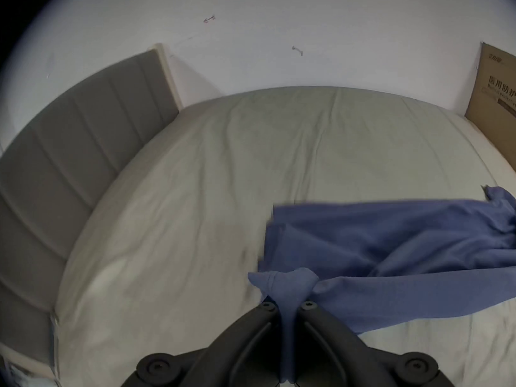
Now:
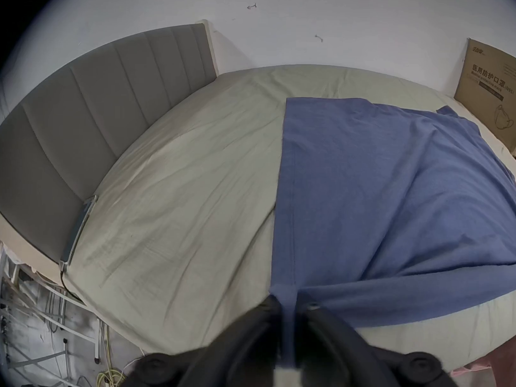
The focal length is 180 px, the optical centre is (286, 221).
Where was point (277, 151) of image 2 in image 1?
hidden
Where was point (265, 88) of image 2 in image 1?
[207, 155]
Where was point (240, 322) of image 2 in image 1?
on the gripper
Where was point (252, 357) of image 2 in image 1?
on the gripper
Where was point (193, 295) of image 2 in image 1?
out of view
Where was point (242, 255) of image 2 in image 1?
out of view
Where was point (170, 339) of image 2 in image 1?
out of view
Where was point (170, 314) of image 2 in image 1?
out of view
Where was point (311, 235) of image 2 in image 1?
out of view
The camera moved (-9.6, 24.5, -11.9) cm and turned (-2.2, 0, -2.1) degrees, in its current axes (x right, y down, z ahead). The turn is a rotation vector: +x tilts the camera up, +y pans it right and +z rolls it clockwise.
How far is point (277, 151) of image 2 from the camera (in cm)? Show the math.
In image 1: hidden, so can't triangulate
Depth ≈ 25.4 cm
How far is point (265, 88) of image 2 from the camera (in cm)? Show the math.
In image 1: (207, 155)
Lens distortion: too large to triangulate
Depth ≈ 45.0 cm
